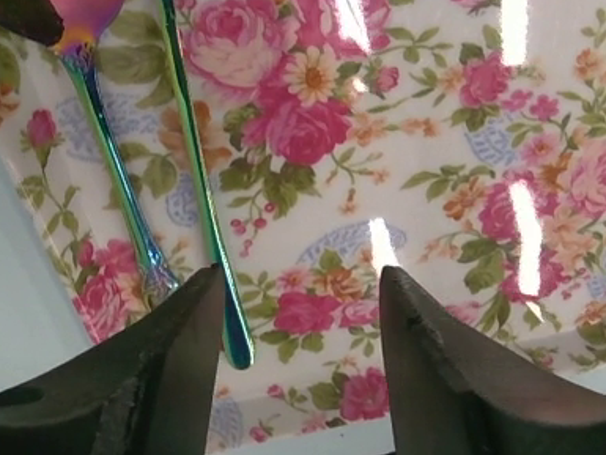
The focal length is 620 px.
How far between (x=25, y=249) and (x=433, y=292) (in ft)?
0.487

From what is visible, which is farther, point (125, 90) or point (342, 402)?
point (342, 402)

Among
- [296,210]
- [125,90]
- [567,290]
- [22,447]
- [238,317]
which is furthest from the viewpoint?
[567,290]

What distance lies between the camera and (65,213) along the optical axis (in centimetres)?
19.0

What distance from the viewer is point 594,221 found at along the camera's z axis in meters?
0.232

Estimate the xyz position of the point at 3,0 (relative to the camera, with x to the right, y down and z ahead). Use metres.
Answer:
(-0.067, -0.051, 0.136)

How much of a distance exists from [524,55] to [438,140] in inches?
1.44

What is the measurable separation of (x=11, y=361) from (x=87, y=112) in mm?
113

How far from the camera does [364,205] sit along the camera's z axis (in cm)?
21.1

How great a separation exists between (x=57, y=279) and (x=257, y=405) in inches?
3.97

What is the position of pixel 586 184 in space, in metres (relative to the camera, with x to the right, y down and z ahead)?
(0.103, -0.015, 0.221)

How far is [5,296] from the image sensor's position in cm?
21.4

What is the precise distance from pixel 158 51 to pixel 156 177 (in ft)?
0.135

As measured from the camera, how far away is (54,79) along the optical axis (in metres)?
0.171

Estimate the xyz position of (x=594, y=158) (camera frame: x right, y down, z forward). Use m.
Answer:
(0.102, -0.024, 0.214)

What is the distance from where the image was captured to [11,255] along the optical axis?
0.670ft

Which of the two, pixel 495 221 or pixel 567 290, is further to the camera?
pixel 567 290

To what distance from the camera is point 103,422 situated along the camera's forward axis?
64mm

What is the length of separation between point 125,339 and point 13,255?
123 millimetres

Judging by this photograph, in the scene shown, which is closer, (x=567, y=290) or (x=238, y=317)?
(x=238, y=317)

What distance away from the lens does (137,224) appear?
20.0cm

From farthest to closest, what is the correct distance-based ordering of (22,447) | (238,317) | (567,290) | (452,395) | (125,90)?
1. (567,290)
2. (238,317)
3. (125,90)
4. (452,395)
5. (22,447)

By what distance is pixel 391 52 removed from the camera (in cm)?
17.9
